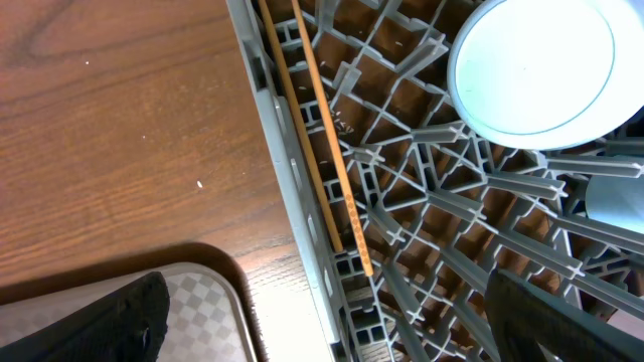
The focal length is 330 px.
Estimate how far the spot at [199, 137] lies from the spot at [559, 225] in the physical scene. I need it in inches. 12.6 inches
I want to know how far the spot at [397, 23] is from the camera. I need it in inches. 10.8 inches
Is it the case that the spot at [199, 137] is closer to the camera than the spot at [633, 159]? no
